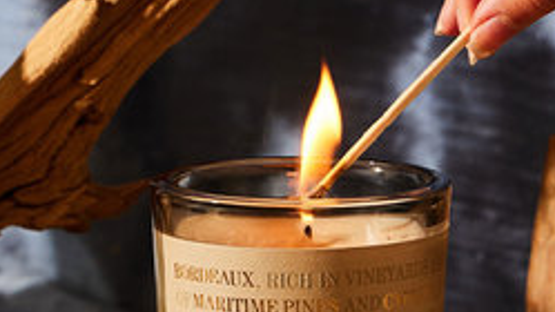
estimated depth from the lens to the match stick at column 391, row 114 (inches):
30
